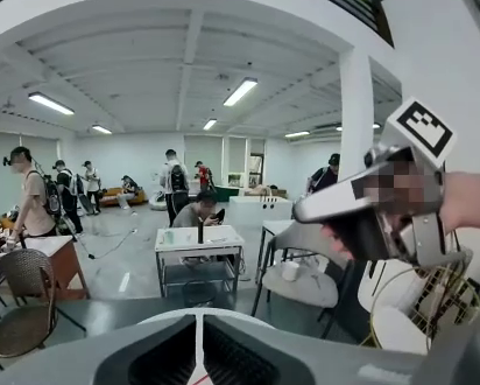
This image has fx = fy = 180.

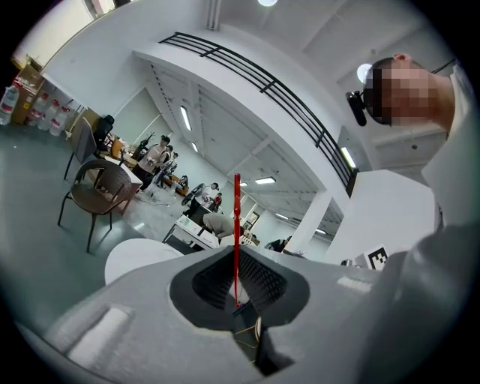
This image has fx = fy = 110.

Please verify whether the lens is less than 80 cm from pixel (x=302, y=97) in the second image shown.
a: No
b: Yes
a
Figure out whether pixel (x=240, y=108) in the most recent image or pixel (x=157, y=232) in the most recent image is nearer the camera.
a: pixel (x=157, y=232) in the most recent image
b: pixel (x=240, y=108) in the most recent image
b
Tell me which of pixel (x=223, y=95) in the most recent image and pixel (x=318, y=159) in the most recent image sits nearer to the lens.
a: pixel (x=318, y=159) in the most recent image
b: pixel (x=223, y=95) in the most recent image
b
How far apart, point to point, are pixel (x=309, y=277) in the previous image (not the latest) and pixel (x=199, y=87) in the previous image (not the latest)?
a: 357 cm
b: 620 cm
a
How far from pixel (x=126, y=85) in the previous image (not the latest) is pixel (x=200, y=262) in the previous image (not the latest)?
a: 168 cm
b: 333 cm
b
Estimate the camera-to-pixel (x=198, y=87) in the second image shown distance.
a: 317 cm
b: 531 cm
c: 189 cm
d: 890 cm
c
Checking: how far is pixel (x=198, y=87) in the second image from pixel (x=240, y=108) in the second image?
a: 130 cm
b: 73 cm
a
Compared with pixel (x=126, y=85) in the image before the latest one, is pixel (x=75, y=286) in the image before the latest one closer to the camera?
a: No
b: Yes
b
